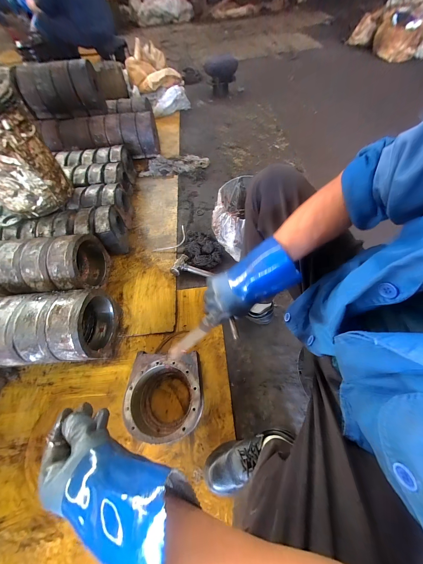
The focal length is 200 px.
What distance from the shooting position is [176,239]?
39.17 inches

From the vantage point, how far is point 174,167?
1322 millimetres

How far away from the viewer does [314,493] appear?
267 millimetres

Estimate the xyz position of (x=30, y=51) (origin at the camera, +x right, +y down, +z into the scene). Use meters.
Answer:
(-1.251, -1.590, 1.402)

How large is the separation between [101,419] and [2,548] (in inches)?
24.84

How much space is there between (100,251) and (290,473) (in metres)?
0.923

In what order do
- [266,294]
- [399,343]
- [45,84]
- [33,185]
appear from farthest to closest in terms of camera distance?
[45,84]
[33,185]
[266,294]
[399,343]

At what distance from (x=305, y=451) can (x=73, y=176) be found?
51.42 inches

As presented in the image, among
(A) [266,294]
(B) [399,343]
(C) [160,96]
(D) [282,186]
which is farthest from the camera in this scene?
(C) [160,96]

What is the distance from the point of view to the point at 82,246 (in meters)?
0.818

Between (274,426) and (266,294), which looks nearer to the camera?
(266,294)

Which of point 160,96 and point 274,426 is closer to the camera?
point 274,426

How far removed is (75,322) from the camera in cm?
57.5

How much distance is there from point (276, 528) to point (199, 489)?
42.3 cm

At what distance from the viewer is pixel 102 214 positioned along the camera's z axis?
0.853m

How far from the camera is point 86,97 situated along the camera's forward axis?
43.08 inches

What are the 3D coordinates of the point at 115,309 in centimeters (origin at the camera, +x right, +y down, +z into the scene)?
(-36.6, 10.5, 77.8)

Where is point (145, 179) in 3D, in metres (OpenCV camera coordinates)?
(-0.416, -0.648, 1.286)

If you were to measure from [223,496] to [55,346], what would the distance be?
62.0cm

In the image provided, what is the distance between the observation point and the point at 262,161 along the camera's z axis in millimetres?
1430

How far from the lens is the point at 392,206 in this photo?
29.5 cm

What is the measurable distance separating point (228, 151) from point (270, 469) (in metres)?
1.727
